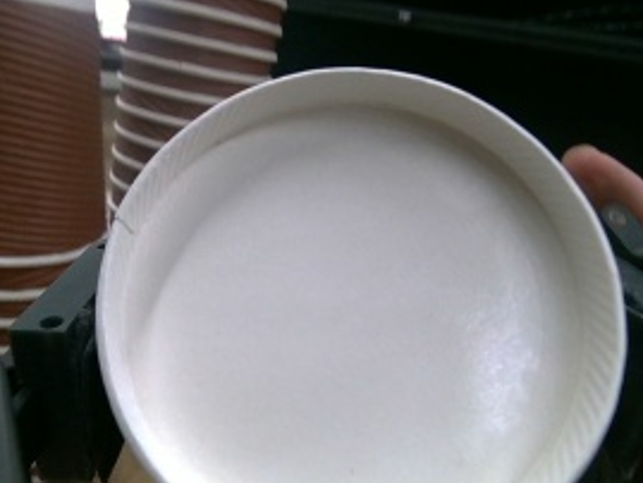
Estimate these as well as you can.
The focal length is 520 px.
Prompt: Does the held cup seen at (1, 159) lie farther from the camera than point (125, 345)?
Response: yes

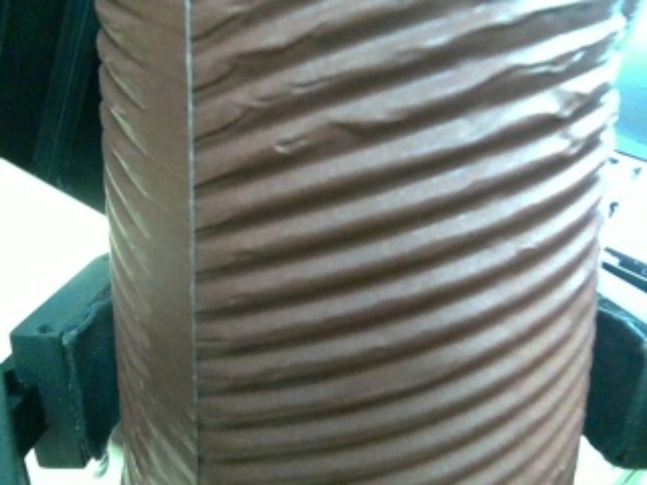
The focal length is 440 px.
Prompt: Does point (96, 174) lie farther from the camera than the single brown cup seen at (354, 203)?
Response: yes

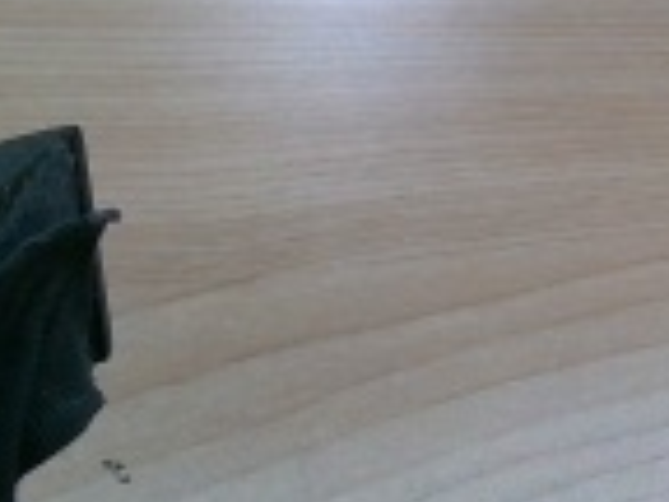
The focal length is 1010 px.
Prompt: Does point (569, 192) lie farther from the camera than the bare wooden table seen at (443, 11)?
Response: no

